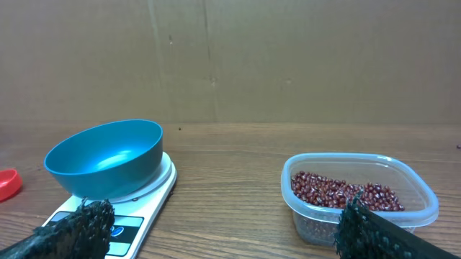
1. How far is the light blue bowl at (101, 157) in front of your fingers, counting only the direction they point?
Projected onto the approach axis, the distance from the fingertips to the light blue bowl comes to 28.4 centimeters.
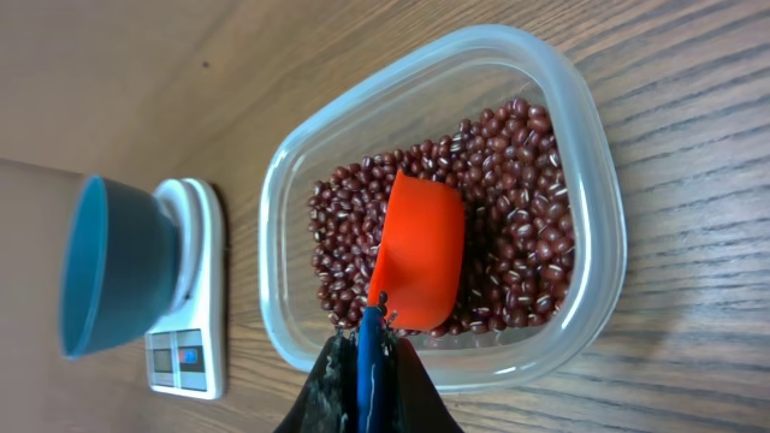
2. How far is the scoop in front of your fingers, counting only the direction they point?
Projected onto the approach axis, the distance from the fingertips to the scoop comes to 4.7 centimeters.
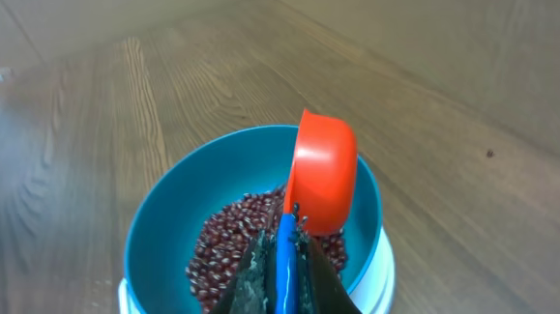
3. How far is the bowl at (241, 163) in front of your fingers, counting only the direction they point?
Projected onto the approach axis, the distance from the fingertips to the bowl comes to 17.5 centimeters.
